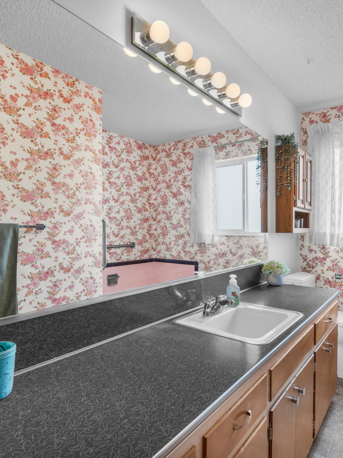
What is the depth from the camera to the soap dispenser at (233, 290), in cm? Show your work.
Edge pixels: (232, 274), (232, 306)
Actual size parallel to the image plane ≈ 17.3 cm
Size in pixels = 306 − 274 = 32 px
Focal length ≈ 300 px
Depth = focal length × actual size / size in pixels = 300 × 17.3 / 32 = 162.2 cm
